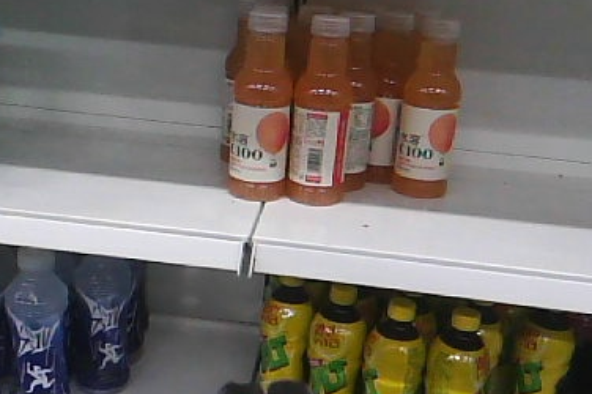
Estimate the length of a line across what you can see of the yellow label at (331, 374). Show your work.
Real size ≈ 5.2 cm
Opposite edges: (311, 371), (356, 378)
Apparent size = √((356 − 311)² + (378 − 371)²) = 46 px
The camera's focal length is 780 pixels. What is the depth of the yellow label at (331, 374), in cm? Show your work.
Distance from the camera = focal length × real size ÷ apparent size = 780 × 5.2 ÷ 46 = 88.2 cm
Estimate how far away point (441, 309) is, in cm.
87.4
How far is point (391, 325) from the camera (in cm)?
85.4
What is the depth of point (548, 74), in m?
0.99
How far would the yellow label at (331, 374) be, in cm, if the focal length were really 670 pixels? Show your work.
Distance from the camera = focal length × real size ÷ apparent size = 670 × 5.2 ÷ 46 = 75.7 cm
